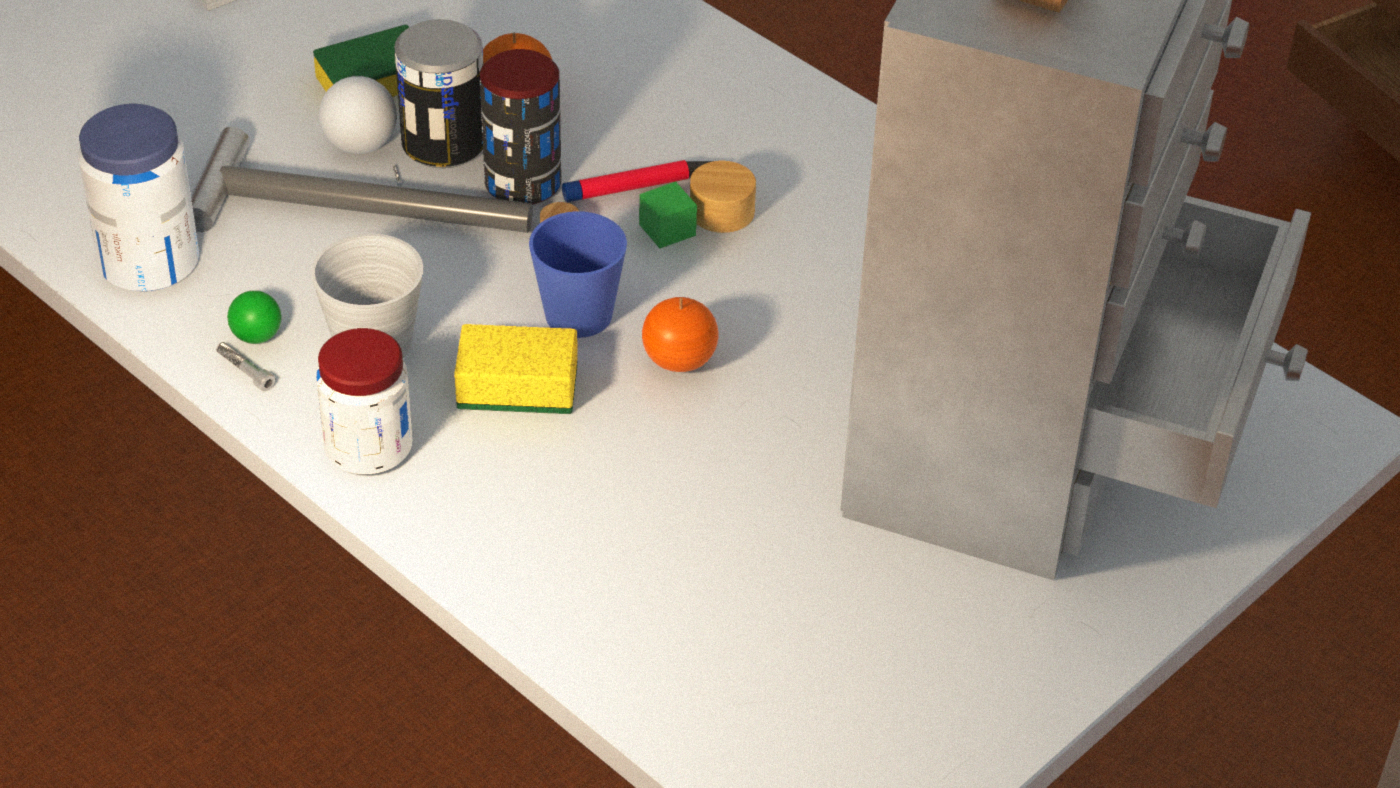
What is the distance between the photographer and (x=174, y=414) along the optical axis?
302.3cm

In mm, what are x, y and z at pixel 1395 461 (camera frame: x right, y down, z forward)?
(543, 53, 2022)

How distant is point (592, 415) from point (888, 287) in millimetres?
336

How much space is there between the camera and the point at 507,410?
6.644 ft

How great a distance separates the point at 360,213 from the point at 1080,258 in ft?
2.398

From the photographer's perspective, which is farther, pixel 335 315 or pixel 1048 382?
pixel 335 315

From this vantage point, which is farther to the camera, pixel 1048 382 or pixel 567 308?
pixel 567 308

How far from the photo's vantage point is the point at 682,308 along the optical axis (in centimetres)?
203.5

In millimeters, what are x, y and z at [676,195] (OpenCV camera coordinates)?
(-20, -166, 2166)

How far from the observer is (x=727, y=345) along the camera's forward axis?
6.849ft

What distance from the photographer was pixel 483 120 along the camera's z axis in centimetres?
216.3

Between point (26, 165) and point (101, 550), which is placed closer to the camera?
point (26, 165)

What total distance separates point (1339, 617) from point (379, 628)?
1.049 m

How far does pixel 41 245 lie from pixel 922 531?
78.2 cm

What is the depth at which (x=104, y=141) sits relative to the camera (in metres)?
2.037

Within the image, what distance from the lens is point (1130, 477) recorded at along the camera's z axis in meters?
1.844

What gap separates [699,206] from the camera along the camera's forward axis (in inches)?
85.71
